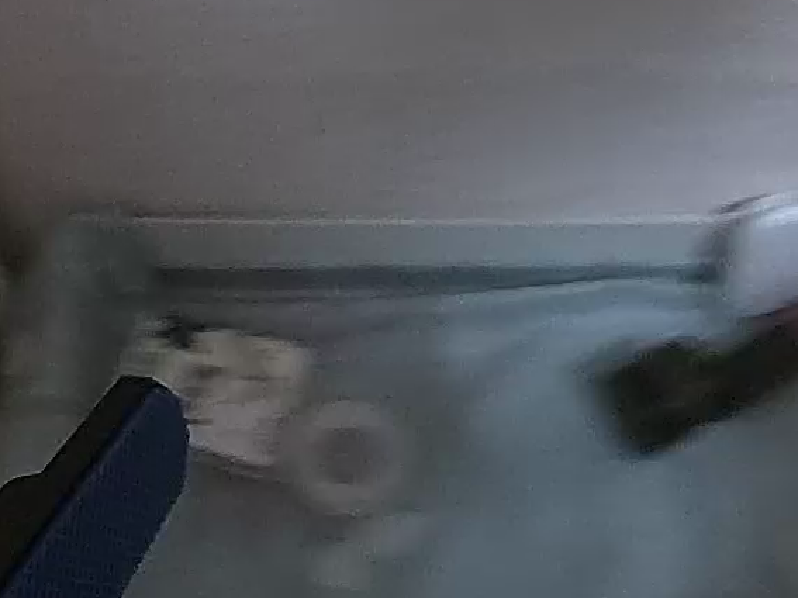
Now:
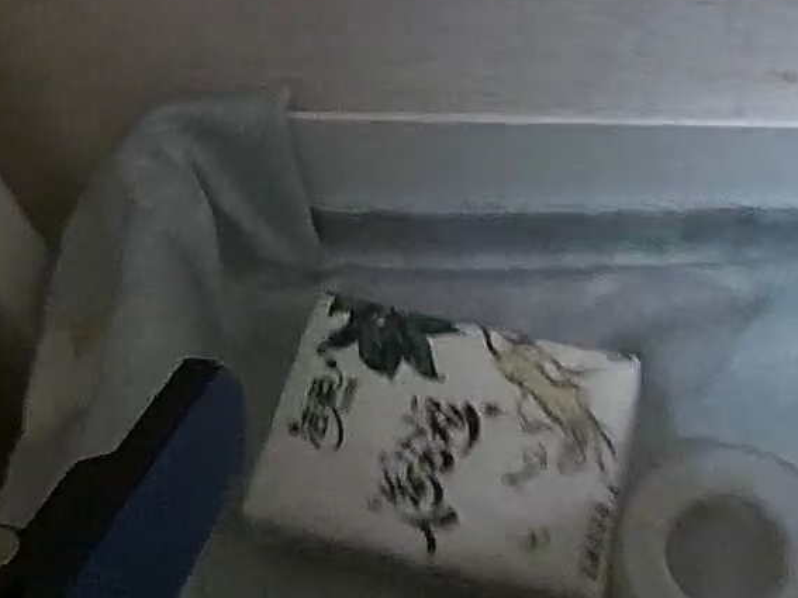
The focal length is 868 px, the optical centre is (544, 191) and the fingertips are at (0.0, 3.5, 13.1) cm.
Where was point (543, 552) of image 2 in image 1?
[245, 443]
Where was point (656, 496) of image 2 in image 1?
[317, 422]
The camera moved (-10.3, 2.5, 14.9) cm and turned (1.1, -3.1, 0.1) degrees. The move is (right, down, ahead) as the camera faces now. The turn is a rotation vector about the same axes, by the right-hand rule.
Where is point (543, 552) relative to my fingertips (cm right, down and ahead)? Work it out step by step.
Same point in image 1: (245, 443)
Lens distortion: too large to triangulate
Depth ≈ 18.0 cm
Right of the camera ≈ 0.0 cm
Down from the camera ≈ 8.0 cm
From the fingertips = (right, down, depth) - fingertips = (0.0, 8.0, 18.0) - (0.0, 3.5, 13.1) = (0.0, 4.5, 4.9) cm
If I closed now, would that point be between the fingertips? no
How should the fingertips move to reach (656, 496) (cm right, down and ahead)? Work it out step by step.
Same point in image 1: (317, 422)
Lens distortion: too large to triangulate
Depth ≈ 18.7 cm
Right of the camera ≈ 2.5 cm
Down from the camera ≈ 6.9 cm
From the fingertips = (right, down, depth) - fingertips = (2.5, 6.9, 18.7) - (0.0, 3.5, 13.1) = (2.5, 3.4, 5.6) cm
If I closed now, would that point be between the fingertips? no
